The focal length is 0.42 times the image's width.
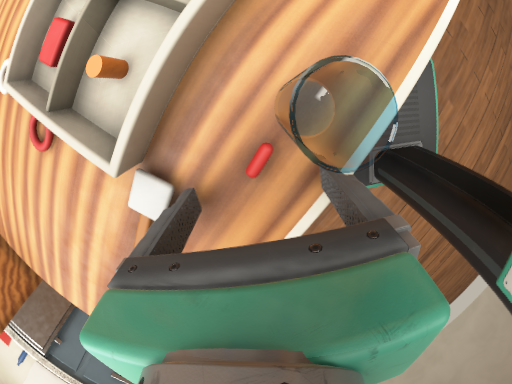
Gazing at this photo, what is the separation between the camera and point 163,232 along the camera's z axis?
0.398ft

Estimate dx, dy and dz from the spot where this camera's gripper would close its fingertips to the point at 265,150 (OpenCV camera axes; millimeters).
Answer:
(6, -29, -17)

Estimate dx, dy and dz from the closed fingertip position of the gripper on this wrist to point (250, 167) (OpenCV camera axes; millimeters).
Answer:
(-6, -16, -10)

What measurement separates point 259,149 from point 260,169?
0.02 metres

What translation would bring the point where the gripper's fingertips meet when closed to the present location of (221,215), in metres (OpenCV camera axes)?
(-0.035, 0.027, 0.021)

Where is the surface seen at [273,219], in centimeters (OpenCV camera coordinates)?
(1.7, 2.7, 20.7)

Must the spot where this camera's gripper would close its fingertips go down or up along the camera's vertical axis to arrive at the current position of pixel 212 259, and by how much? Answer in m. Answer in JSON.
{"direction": "down", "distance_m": 0.028}

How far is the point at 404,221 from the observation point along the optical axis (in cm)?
7.8

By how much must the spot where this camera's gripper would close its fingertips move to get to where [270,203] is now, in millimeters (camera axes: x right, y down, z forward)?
(12, 14, 15)

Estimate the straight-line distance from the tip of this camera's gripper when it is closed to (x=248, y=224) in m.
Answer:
0.04

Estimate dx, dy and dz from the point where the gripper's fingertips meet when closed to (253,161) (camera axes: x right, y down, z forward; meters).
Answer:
(-0.004, -0.021, -0.012)

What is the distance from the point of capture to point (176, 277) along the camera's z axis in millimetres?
66

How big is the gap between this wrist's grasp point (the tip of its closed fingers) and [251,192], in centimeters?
1.3

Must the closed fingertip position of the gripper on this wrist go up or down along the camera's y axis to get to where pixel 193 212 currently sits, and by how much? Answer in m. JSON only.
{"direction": "down", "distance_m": 0.021}

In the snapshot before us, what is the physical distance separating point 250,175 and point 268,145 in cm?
2.9

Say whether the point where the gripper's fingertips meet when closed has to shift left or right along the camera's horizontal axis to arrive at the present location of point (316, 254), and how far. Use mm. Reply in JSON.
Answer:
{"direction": "right", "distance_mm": 17}

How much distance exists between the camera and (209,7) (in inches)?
4.09

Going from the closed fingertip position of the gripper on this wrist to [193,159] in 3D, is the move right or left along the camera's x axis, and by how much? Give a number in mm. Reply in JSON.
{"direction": "left", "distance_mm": 57}

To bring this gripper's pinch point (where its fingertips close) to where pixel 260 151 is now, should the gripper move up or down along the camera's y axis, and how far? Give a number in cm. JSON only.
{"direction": "up", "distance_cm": 2.9}
